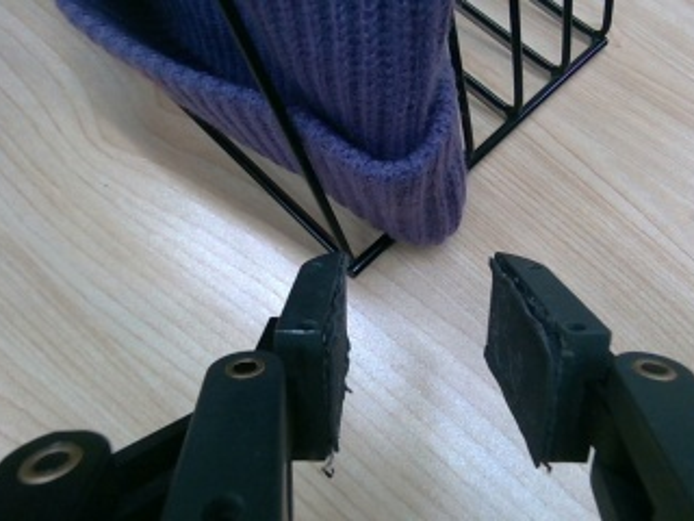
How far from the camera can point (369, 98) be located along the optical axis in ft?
0.336

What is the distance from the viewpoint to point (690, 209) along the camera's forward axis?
0.177 meters

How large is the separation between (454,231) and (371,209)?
36 millimetres

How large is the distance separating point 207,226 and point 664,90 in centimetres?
20.2

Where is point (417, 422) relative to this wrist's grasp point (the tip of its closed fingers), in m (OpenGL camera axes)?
(0.006, -0.045, -0.038)

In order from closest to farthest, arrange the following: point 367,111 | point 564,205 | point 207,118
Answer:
point 367,111, point 207,118, point 564,205

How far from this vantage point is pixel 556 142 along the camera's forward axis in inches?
7.37

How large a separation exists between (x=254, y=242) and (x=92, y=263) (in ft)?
0.184

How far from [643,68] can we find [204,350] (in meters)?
0.218

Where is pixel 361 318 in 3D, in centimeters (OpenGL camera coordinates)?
(0.5, -2.0, -16.2)

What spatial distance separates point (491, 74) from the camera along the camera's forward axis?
19.8 cm

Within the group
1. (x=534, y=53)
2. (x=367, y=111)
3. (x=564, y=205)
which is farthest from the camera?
(x=534, y=53)

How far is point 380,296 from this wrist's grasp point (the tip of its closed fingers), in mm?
54

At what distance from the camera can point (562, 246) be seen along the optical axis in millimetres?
171

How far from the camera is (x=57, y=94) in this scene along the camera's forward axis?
0.195 metres

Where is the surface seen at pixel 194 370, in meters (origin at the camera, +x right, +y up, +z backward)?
(-0.049, -0.036, -0.156)

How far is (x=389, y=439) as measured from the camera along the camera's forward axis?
148mm

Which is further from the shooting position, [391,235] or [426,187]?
[391,235]

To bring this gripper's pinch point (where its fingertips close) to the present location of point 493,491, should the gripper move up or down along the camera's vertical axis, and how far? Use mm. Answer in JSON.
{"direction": "down", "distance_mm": 65}

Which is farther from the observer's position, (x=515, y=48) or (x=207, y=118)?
(x=515, y=48)

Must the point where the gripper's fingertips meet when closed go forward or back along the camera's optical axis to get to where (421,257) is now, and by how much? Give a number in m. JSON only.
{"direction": "forward", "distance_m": 0.058}

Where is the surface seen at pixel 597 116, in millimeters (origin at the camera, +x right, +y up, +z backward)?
(106, 61, -192)

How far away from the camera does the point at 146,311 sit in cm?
16.3

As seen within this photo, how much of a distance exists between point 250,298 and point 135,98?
9.8 centimetres

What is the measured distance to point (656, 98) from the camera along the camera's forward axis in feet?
0.642

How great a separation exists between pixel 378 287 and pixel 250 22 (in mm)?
93

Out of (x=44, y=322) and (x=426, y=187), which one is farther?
(x=44, y=322)
